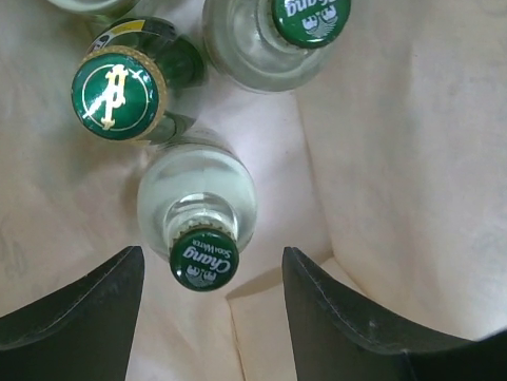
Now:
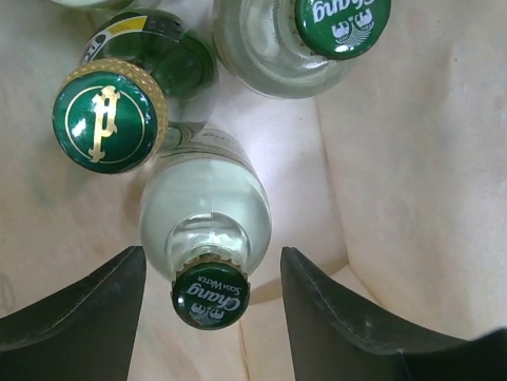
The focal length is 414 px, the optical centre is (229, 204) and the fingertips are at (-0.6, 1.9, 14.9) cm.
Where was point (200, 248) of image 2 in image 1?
[194, 219]
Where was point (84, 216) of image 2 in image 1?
[86, 203]
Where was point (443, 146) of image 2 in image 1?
[409, 132]
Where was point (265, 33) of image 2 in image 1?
[248, 32]
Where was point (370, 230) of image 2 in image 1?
[351, 220]
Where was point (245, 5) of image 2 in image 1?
[230, 10]
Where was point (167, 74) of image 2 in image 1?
[164, 67]
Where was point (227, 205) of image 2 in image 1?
[217, 185]
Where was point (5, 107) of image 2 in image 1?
[16, 100]
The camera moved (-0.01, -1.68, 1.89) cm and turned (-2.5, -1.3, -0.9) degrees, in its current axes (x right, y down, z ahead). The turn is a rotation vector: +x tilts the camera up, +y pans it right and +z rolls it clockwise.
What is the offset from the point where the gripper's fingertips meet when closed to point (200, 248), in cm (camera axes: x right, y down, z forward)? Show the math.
Match in image 1: (194, 219)
Lens distortion: small
Corrected for the turn = (194, 219) rotated by (2.5, 1.3, 0.9) degrees = (203, 200)
Disparity in y = 200 − 248 = -48 px
Pixels from centre = 200 − 204 = -4 px
Depth = (focal length × move down − pixels from centre × move ahead) ÷ disparity = (414 × (-1.68) − (-4) × 1.89) ÷ (-48) = (-695.52 − (-7.56)) ÷ (-48) = -687.96 ÷ (-48) = 14.3 cm
Right of the camera = (x − centre x) × depth ÷ focal length = (200 − 229) × 14.3 ÷ 414 = -1.0 cm
Down from the camera = (y − centre y) × depth ÷ focal length = (248 − 204) × 14.3 ÷ 414 = 1.5 cm
From the fingertips = (right, down, depth) − fingertips = (-1.0, 1.5, 14.3) − (-0.6, 1.9, 14.9) = (-0.4, -0.4, -0.6) cm
Is that point where the fingertips would close? yes
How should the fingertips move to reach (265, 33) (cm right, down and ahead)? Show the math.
Match in image 1: (248, 32)
Lens distortion: small
Corrected for the turn = (248, 32) rotated by (2.5, 1.3, 0.9) degrees = (261, 11)
Disparity in y = 11 − 33 = -22 px
Pixels from centre = 11 − 204 = -193 px
Depth = (focal length × move down − pixels from centre × move ahead) ÷ disparity = (414 × (-1.68) − (-193) × 1.89) ÷ (-22) = (-695.52 − (-364.77)) ÷ (-22) = -330.75 ÷ (-22) = 15.0 cm
Right of the camera = (x − centre x) × depth ÷ focal length = (265 − 229) × 15.0 ÷ 414 = 1.3 cm
Down from the camera = (y − centre y) × depth ÷ focal length = (33 − 204) × 15.0 ÷ 414 = -6.2 cm
From the fingertips = (right, down, depth) − fingertips = (1.3, -6.2, 15.0) − (-0.6, 1.9, 14.9) = (1.9, -8.1, 0.1) cm
Is that point where the fingertips would close? no
